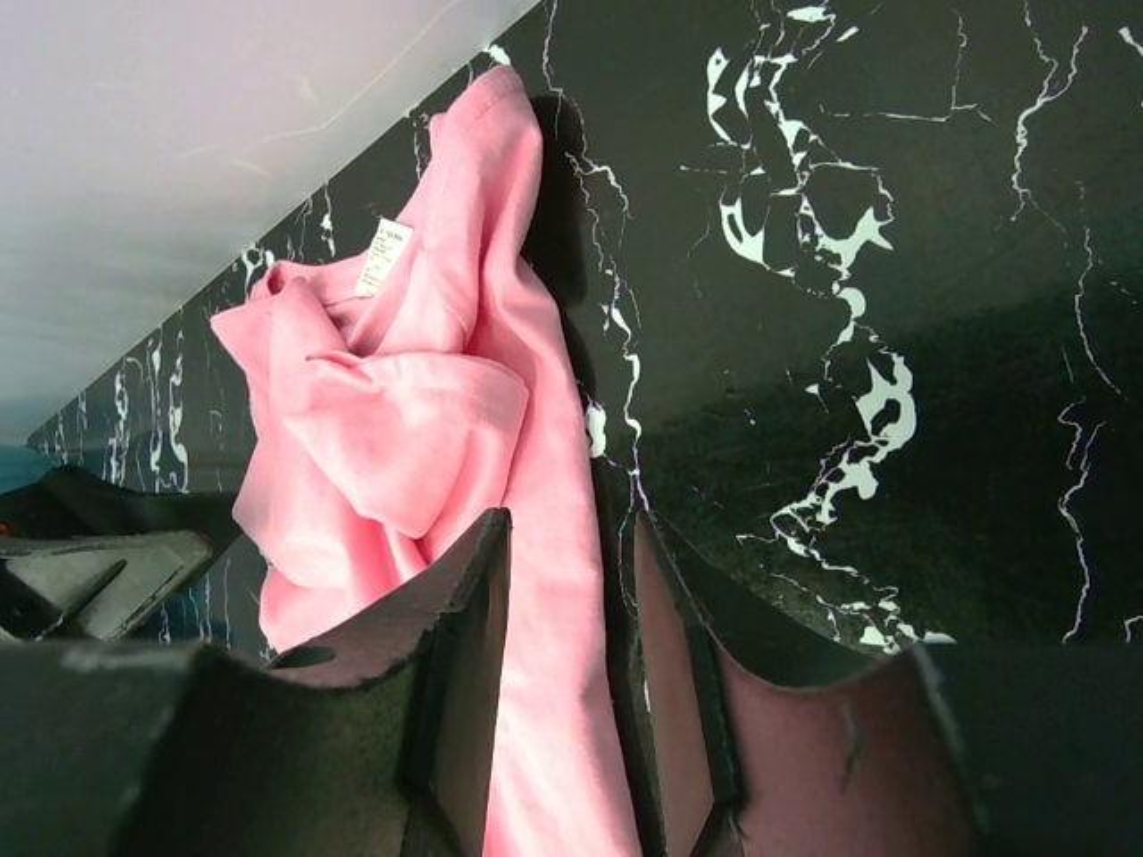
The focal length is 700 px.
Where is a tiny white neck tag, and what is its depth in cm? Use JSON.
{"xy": [390, 240], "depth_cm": 34.1}
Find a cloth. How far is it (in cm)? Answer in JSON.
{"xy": [415, 406], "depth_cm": 27.9}
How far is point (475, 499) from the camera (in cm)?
28.0
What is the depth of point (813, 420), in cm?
21.4
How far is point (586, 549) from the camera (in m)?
0.257
